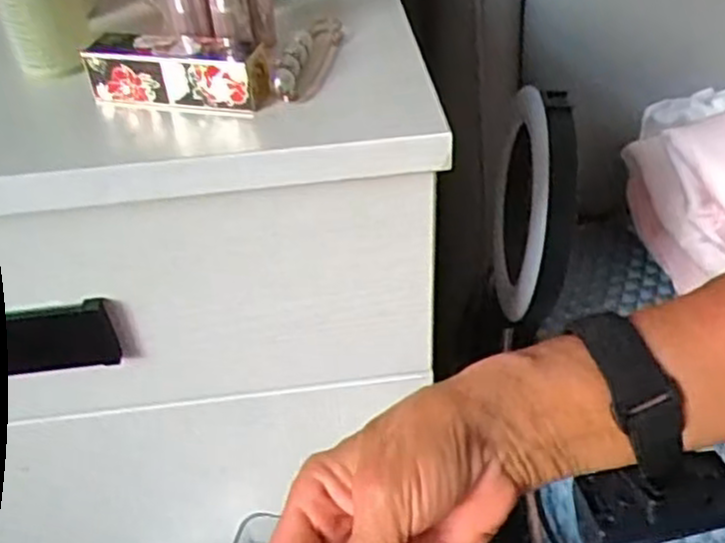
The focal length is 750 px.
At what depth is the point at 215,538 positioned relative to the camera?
487 millimetres

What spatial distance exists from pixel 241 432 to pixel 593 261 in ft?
1.357

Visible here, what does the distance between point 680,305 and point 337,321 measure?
0.522 feet

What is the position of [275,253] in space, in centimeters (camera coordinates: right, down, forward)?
(-4.0, -0.8, 34.3)

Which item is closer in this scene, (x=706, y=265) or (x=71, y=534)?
(x=71, y=534)

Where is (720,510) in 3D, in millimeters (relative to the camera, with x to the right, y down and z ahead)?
(155, 104, 327)

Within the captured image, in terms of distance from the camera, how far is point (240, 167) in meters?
0.300

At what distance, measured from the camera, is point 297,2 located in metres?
0.405

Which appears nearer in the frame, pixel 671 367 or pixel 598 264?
pixel 671 367

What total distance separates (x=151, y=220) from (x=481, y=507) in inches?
7.11

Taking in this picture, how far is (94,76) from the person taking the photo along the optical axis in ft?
1.063

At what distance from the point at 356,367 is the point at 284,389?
4.1 centimetres

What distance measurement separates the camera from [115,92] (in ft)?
1.070

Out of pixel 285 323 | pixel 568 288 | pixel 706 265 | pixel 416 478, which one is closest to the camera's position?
pixel 416 478

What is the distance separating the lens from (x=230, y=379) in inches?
15.48

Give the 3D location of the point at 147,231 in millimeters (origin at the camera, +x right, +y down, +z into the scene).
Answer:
(-92, -17, 322)

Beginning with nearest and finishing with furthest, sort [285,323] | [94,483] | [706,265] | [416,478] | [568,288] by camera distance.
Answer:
1. [416,478]
2. [285,323]
3. [94,483]
4. [706,265]
5. [568,288]

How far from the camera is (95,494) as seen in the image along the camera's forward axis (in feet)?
1.478

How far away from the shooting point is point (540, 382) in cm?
31.0

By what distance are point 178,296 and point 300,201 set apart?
0.081 metres

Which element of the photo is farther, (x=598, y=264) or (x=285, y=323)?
(x=598, y=264)

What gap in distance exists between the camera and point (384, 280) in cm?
36.4

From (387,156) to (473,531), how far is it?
15.5 centimetres
